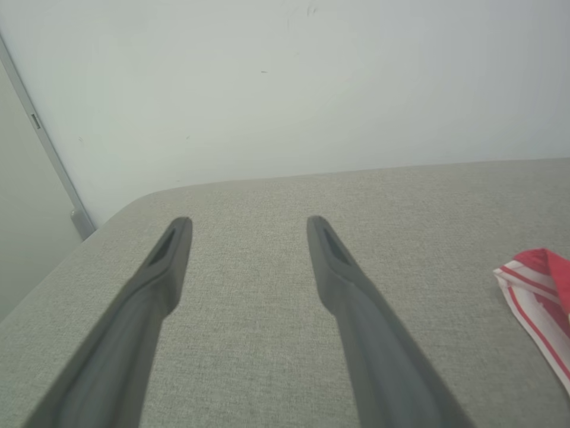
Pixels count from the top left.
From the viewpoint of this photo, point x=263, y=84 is 62 cm away.
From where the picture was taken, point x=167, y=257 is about 8 cm away.
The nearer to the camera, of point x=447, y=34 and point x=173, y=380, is point x=173, y=380.
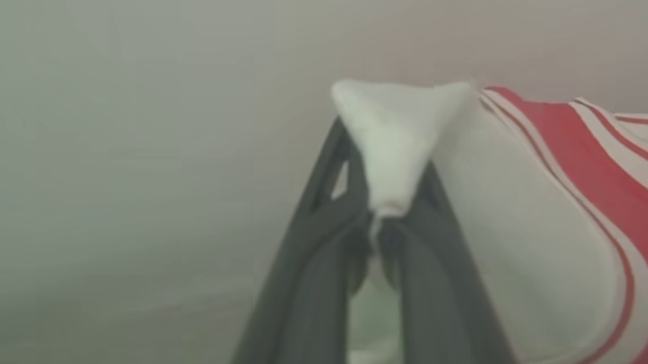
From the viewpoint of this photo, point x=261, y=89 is 47 cm away.
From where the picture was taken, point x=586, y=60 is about 46 cm away.
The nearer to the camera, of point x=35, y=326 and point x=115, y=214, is point x=35, y=326.
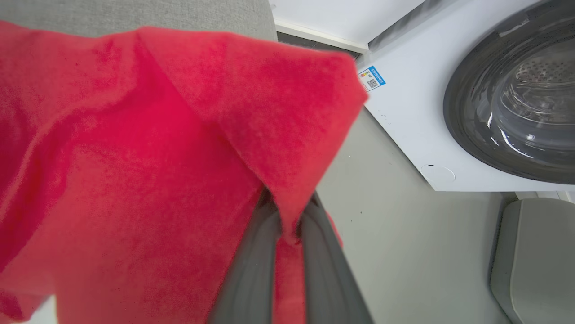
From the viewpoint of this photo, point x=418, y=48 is 48 cm away.
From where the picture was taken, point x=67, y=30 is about 13 cm away.
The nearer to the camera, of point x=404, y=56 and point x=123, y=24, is point x=123, y=24.
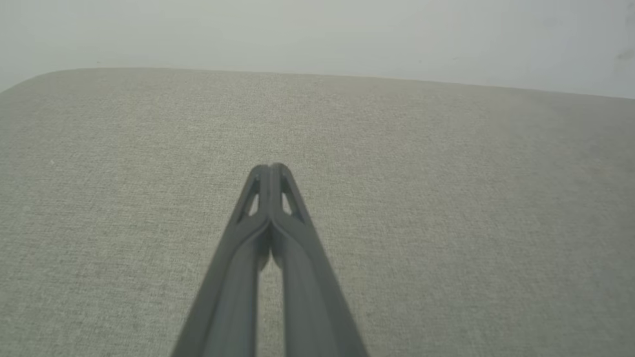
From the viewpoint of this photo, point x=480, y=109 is 40 cm away.
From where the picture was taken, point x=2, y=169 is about 24 cm away.
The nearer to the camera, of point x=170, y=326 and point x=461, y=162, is point x=170, y=326.
